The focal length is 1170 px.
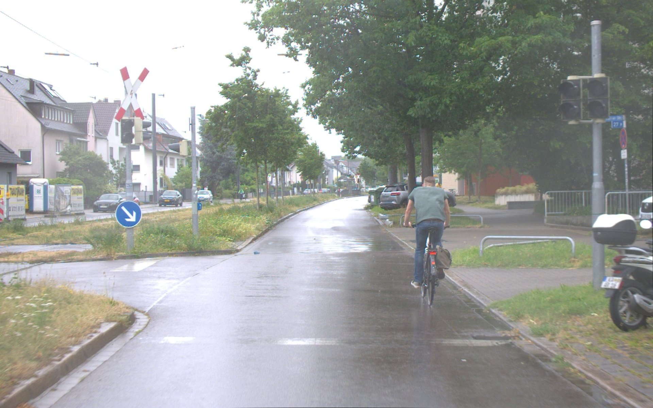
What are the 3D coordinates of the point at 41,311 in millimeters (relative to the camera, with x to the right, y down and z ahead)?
(-2929, 1149, 12081)

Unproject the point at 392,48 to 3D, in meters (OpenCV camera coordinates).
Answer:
(2.61, -5.74, 44.59)

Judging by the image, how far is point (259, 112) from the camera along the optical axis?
169ft

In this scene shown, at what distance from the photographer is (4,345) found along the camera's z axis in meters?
9.98

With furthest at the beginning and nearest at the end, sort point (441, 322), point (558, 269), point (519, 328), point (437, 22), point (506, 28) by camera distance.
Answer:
point (437, 22), point (506, 28), point (558, 269), point (441, 322), point (519, 328)

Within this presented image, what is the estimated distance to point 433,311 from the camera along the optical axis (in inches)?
599

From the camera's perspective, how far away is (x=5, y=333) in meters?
10.1

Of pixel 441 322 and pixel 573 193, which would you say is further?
pixel 573 193

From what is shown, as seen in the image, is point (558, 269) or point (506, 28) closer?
point (558, 269)

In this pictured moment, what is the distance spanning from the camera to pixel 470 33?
4400 cm

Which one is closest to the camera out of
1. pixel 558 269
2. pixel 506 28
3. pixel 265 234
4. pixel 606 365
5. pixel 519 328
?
pixel 606 365

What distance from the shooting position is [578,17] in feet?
154

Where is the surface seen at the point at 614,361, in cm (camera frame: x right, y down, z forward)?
(254, 140, 1019)

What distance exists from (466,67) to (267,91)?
908 centimetres

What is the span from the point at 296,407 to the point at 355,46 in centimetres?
3918

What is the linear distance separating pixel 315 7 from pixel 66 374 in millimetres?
34053

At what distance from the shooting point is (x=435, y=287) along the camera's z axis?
15.1 m

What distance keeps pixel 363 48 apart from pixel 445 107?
3746 mm

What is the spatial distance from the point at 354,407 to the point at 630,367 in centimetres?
286

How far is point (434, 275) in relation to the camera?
15.3 metres

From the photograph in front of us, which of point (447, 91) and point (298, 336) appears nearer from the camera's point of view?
point (298, 336)

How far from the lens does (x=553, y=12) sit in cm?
3889

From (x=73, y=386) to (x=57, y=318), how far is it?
1.98 m
